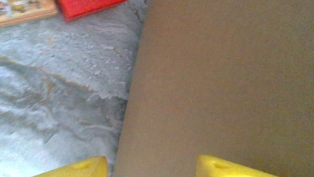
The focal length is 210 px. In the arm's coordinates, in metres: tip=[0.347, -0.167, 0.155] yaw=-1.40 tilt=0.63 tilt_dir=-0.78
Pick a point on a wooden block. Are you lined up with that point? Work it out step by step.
Wooden block: pixel (13, 4)
Spot straight below the gripper: (80, 110)
Gap right in the picture ≈ -0.055 m
Gap up in the picture ≈ 0.096 m
Picture right, in the arm's axes = (cos(yaw), sin(yaw)) = (cos(-1.40), sin(-1.40)) = (0.170, -0.985)
Picture up, in the arm's axes = (-sin(yaw), cos(yaw)) = (0.985, 0.170)
Move = gap right × picture right + gap up × picture up = -0.055 × (0.170, -0.985) + 0.096 × (0.985, 0.170) = (0.085, 0.070) m
New position = tip + move = (0.347, -0.167) + (0.085, 0.070) = (0.432, -0.097) m
Distance to move = √(0.085² + 0.070²) = 0.110 m
Lined up (within 0.02 m)? 0.110 ≥ 0.02, so no
